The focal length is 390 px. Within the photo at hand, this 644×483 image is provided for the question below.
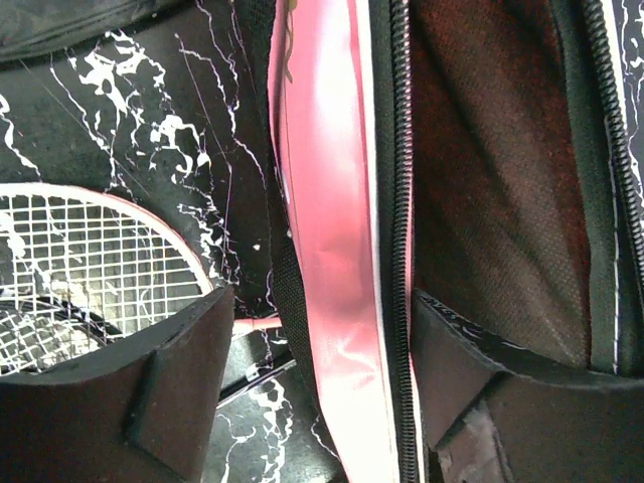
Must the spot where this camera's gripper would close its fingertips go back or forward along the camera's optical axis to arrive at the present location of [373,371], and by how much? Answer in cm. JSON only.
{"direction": "back", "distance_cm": 2.3}

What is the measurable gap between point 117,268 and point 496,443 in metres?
0.258

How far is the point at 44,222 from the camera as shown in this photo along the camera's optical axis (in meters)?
0.247

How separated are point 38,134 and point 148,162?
0.065 m

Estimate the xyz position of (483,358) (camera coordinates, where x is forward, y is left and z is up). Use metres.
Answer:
(0.080, -0.033, -0.023)

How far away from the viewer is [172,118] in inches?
10.58

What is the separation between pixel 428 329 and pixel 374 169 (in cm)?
4.6

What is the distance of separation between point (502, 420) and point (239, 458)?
0.293 metres

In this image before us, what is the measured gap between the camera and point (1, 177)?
9.41 inches

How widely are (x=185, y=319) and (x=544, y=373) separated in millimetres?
85

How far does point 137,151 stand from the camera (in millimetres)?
263

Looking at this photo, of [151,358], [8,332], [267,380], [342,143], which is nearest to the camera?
[151,358]

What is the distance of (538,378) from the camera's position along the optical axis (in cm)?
6.5

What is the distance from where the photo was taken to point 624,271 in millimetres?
113

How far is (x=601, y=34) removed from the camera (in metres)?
0.093

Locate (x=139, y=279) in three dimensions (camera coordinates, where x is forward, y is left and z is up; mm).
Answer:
(266, 125, -23)

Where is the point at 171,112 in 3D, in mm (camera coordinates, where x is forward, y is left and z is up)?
(269, 105, 92)

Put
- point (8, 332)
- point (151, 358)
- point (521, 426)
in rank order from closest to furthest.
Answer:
1. point (521, 426)
2. point (151, 358)
3. point (8, 332)

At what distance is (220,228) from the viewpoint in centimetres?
28.6

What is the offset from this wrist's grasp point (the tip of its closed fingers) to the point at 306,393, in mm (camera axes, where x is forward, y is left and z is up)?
(169, 12, -102)

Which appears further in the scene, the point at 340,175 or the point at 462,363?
the point at 340,175

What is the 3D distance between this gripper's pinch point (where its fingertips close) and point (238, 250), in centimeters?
15.5

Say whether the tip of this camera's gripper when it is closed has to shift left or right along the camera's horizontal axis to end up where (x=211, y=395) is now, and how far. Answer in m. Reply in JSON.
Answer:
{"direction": "left", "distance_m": 0.030}

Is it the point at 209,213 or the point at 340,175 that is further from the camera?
the point at 209,213

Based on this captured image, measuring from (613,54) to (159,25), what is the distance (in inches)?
10.49

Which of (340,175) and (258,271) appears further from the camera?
(258,271)

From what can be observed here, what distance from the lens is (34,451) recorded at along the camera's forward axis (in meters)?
0.049
